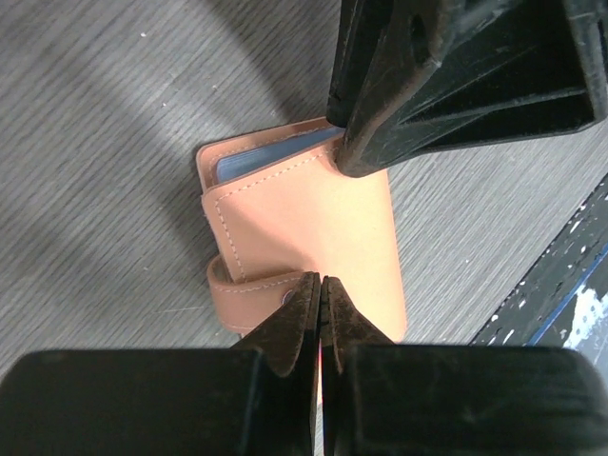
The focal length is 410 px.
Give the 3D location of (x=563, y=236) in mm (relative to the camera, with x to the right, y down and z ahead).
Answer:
(183, 6, 278)

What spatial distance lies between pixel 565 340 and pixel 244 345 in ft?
1.106

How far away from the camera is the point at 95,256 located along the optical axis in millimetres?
145

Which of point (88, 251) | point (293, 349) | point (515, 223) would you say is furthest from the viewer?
point (515, 223)

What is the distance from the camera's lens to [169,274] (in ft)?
0.521

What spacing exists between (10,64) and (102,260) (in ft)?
0.211

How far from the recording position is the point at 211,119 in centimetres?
14.6

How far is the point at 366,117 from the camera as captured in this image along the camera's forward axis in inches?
4.39

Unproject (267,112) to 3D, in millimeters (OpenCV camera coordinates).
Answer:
(-13, -43, 155)

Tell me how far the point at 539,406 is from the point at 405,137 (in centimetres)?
10.2

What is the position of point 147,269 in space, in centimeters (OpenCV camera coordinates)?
(-5.8, 1.5, 15.4)

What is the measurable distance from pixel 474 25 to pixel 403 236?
0.148 meters

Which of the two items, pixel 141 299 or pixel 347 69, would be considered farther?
pixel 141 299

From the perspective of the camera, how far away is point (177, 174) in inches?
5.81

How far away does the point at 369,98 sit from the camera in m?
0.107

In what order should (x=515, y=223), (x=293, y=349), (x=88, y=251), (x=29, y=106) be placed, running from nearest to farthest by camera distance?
1. (x=293, y=349)
2. (x=29, y=106)
3. (x=88, y=251)
4. (x=515, y=223)

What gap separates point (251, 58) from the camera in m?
0.145

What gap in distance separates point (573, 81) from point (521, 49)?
0.54 inches

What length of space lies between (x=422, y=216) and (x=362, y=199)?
2.55 inches

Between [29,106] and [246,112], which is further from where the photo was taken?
[246,112]

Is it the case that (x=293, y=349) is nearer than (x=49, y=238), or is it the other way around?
(x=293, y=349)

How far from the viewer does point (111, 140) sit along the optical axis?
0.135 m

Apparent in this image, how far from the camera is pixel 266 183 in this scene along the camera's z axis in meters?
0.137
